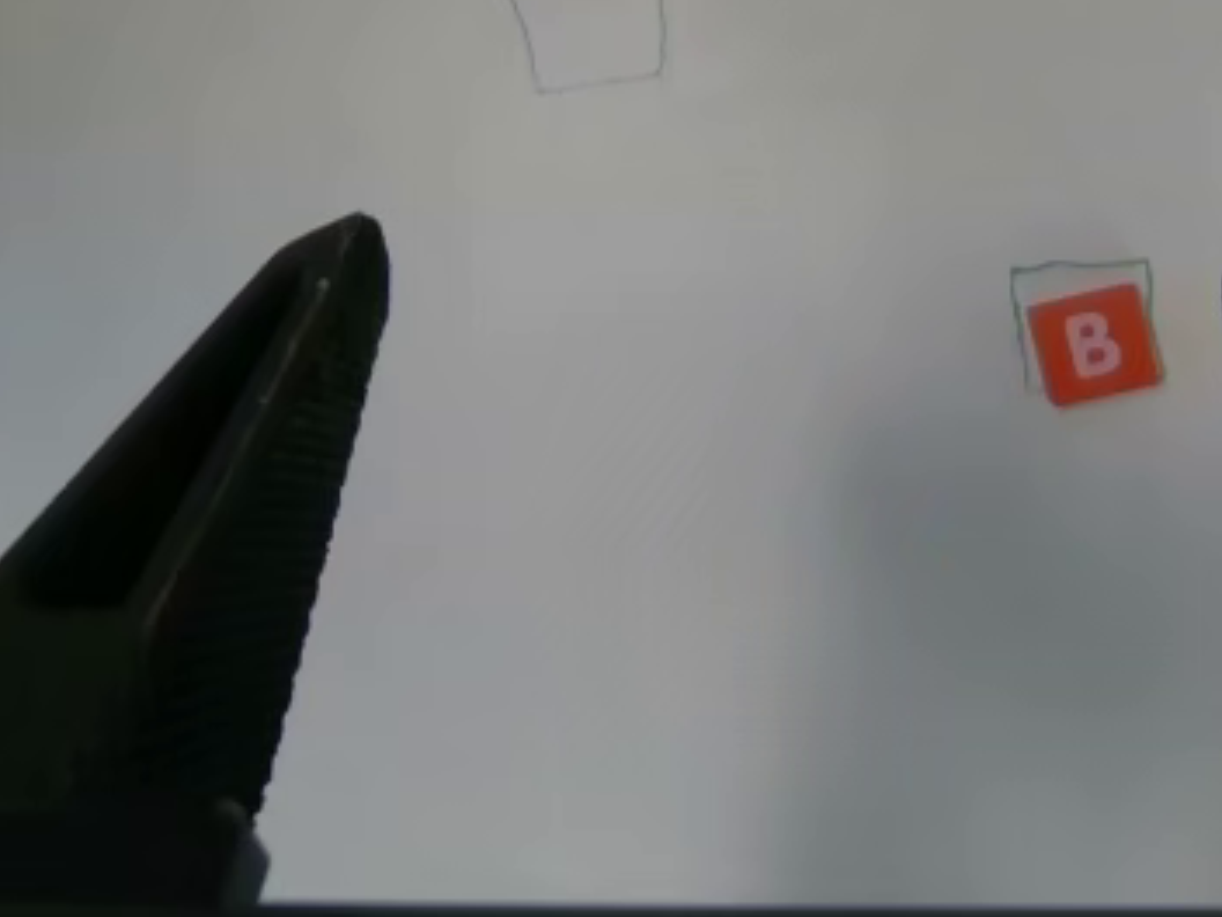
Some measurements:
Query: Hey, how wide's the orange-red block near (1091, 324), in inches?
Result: 1.2 in
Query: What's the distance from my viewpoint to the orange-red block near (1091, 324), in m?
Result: 0.316 m
